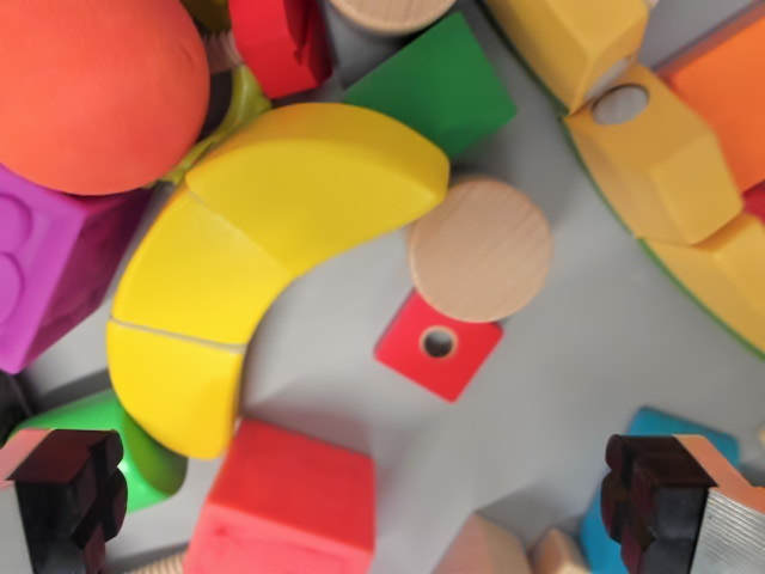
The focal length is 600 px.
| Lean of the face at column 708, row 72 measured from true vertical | 88 degrees |
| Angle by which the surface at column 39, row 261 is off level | 6 degrees |
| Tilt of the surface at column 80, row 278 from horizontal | 89 degrees |
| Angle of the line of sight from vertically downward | 16 degrees |
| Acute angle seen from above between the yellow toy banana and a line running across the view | 52 degrees |
